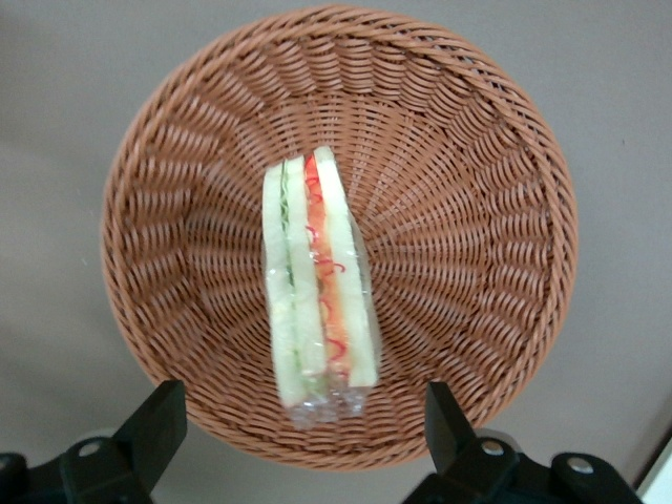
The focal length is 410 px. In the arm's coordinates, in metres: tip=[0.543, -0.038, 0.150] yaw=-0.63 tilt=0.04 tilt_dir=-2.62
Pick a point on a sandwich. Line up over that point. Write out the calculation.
Sandwich: pixel (316, 285)
Going straight down, the gripper lands at: (313, 360)
Offset right in the image ≈ 0.001 m
Offset up in the image ≈ 0.029 m
Image right, in the arm's axes = (cos(yaw), sin(yaw)) = (cos(-0.63), sin(-0.63)) = (0.808, -0.589)
Image up, in the arm's axes = (-sin(yaw), cos(yaw)) = (0.589, 0.808)
Move = offset right × image right + offset up × image up = 0.001 × (0.808, -0.589) + 0.029 × (0.589, 0.808) = (0.018, 0.023) m
Target = tip + move = (0.543, -0.038) + (0.018, 0.023) = (0.561, -0.015) m
Length of the move = √(0.018² + 0.023²) = 0.029 m
Already lined up (within 0.02 m)? 0.029 ≥ 0.02, so no
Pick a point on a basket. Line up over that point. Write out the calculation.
Basket: pixel (473, 210)
Going straight down, the gripper lands at: (313, 360)
Offset right in the image ≈ 0.105 m
Offset up in the image ≈ 0.058 m
Image right, in the arm's axes = (cos(yaw), sin(yaw)) = (cos(-0.63), sin(-0.63)) = (0.808, -0.589)
Image up, in the arm's axes = (-sin(yaw), cos(yaw)) = (0.589, 0.808)
Move = offset right × image right + offset up × image up = 0.105 × (0.808, -0.589) + 0.058 × (0.589, 0.808) = (0.119, -0.015) m
Target = tip + move = (0.543, -0.038) + (0.119, -0.015) = (0.662, -0.053) m
Length of the move = √(0.119² + (-0.015)²) = 0.120 m
Already lined up (within 0.02 m)? 0.120 ≥ 0.02, so no
